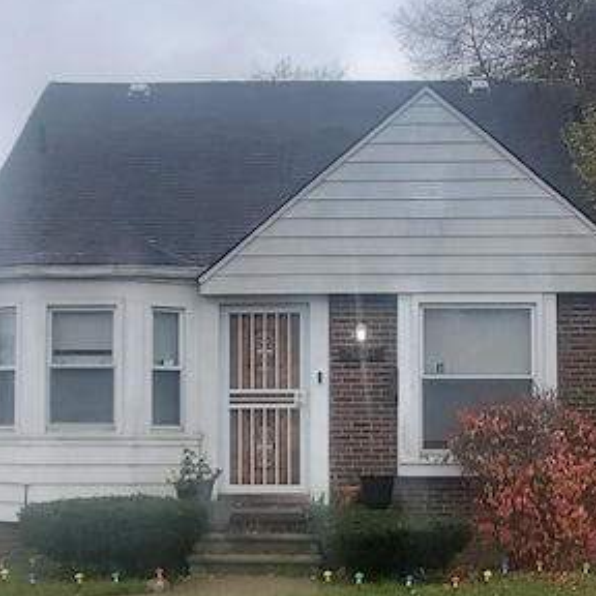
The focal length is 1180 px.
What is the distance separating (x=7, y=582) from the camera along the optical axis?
10786 mm

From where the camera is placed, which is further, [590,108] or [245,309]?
[590,108]

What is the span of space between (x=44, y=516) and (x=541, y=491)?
4.57 meters

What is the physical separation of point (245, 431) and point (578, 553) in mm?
3723

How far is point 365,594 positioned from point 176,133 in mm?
8204

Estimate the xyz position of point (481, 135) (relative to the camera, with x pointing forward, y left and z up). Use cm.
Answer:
(1219, -187, 165)

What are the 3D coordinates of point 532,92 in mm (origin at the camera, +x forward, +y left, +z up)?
(17389, -3417, 2978)

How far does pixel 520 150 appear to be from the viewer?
50.5ft

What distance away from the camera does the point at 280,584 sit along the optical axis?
10.4m

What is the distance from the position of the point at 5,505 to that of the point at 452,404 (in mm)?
4818

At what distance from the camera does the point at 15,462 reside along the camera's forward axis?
12.4 meters

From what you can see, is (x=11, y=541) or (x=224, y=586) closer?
(x=224, y=586)

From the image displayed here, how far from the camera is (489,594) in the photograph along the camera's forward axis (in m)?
9.50

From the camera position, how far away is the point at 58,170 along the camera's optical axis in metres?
15.0

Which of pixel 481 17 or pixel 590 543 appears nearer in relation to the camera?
pixel 590 543

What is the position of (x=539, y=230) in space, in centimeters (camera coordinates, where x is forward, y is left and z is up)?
(1199, -244, 67)

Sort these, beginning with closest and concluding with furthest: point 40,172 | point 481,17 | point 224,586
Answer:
point 224,586
point 40,172
point 481,17

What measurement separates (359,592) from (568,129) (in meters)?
7.13

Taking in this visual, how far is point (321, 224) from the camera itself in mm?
12220

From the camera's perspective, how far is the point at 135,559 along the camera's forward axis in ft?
34.9

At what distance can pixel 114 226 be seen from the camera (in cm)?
1335

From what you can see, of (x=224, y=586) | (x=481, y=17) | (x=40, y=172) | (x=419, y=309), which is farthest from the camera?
(x=481, y=17)

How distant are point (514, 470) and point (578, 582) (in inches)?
48.1
